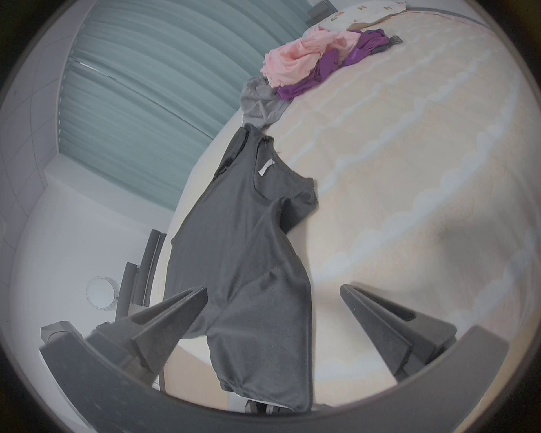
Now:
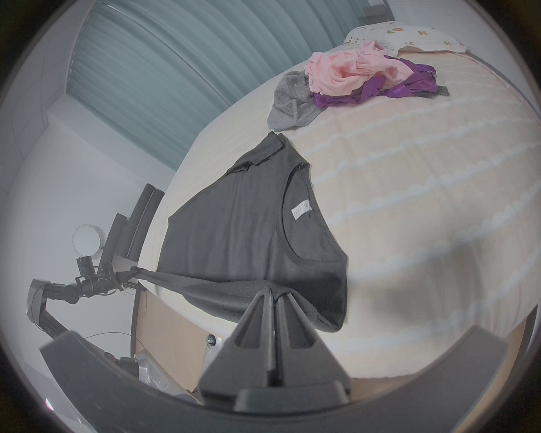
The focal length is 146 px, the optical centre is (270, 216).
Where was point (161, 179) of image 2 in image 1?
[164, 222]
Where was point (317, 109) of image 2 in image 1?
[284, 103]
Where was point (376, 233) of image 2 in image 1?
[383, 177]
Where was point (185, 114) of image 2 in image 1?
[175, 156]
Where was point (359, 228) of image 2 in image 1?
[359, 180]
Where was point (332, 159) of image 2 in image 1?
[307, 132]
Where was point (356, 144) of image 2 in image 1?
[327, 110]
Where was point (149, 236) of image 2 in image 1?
[156, 277]
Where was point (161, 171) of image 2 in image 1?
[163, 215]
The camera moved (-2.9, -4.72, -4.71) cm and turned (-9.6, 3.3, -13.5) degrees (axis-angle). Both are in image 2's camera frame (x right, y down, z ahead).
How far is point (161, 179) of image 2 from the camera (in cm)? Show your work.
Same point in image 1: (164, 222)
Lens distortion: too large to triangulate
Estimated depth ~ 211.2 cm
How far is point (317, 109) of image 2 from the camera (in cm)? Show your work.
Same point in image 1: (284, 103)
Lens distortion: too large to triangulate
Estimated depth ~ 31.2 cm
